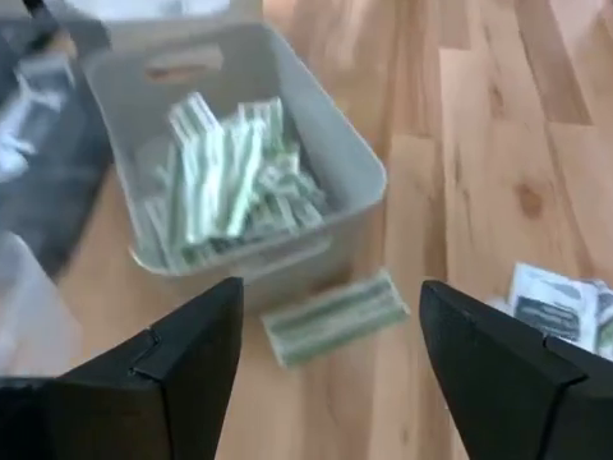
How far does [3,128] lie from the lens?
0.32 meters

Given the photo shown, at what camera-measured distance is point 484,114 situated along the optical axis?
1.221 ft

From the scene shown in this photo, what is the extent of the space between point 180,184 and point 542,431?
0.824 ft

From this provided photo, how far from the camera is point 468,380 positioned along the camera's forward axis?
0.275 ft

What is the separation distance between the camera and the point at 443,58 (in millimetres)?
424

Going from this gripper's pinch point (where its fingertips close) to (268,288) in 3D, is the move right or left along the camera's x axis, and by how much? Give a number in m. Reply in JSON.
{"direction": "left", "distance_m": 0.030}

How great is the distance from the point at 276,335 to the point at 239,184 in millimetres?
95

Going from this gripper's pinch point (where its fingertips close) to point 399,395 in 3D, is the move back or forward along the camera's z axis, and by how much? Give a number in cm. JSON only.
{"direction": "forward", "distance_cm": 12.1}

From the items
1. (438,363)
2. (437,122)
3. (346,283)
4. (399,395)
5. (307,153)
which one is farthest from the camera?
(437,122)

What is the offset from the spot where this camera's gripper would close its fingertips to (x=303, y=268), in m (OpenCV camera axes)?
(-0.010, 0.002, 0.129)

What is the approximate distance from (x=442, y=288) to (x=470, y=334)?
0.063 feet

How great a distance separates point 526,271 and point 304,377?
16.3 cm

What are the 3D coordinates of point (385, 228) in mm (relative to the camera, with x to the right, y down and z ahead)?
(56, -1, 298)

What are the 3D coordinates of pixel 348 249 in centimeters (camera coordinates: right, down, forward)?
(2.4, 1.2, 24.5)

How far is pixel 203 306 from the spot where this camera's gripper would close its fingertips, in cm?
3.8

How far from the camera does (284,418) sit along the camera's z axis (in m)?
0.22

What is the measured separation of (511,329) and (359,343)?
176mm

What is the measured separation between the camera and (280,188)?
263 millimetres

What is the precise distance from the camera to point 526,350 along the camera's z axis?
70 mm

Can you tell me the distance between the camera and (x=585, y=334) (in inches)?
9.79

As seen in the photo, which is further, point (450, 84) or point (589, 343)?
point (450, 84)

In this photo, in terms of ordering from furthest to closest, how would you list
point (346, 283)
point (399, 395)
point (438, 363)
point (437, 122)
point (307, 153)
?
point (437, 122), point (307, 153), point (346, 283), point (399, 395), point (438, 363)

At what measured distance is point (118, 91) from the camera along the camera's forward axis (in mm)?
308

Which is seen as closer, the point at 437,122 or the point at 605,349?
the point at 605,349

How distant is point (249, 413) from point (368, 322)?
8.7 centimetres

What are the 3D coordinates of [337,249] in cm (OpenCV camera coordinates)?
(1.8, 1.1, 23.7)

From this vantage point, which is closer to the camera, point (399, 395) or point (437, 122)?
point (399, 395)
